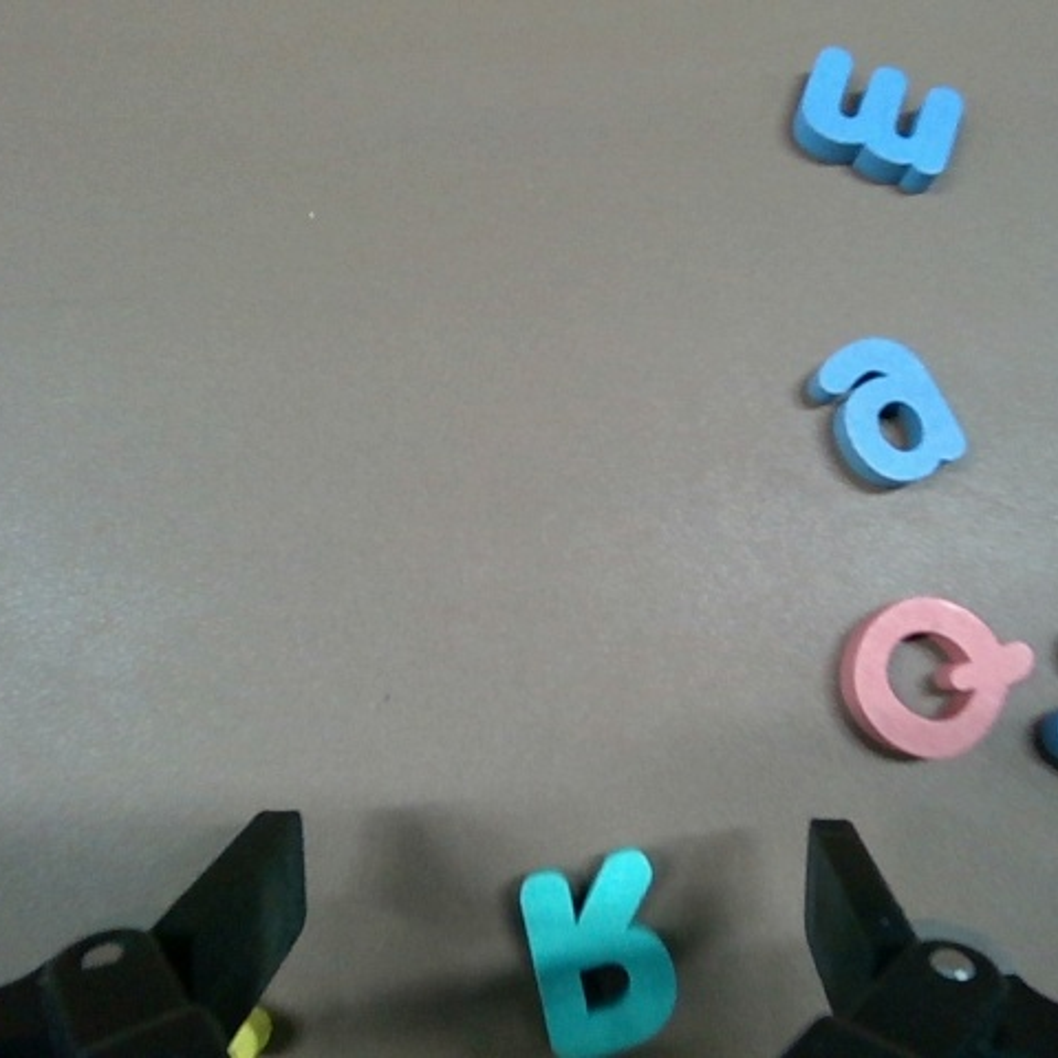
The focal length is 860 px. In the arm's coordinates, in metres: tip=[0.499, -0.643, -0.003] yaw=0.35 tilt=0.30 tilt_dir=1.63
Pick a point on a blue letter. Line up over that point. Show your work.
Blue letter: at (571, 946)
Spot straight below the gripper: (556, 858)
Gap right in the image ≈ 0.003 m
Gap up in the image ≈ -0.015 m
Image right, in the arm's axes = (cos(yaw), sin(yaw)) = (cos(0.35), sin(0.35)) = (0.939, 0.343)
Image up, in the arm's axes = (-sin(yaw), cos(yaw)) = (-0.343, 0.939)
Move = gap right × image right + gap up × image up = 0.003 × (0.939, 0.343) + (-0.015) × (-0.343, 0.939) = (0.008, -0.013) m
Goal = tip + move = (0.499, -0.643) + (0.008, -0.013) = (0.507, -0.656) m
Length of the move = √(0.008² + (-0.013)²) = 0.015 m
Lined up before the move (within 0.02 m)? 0.015 < 0.02, so yes
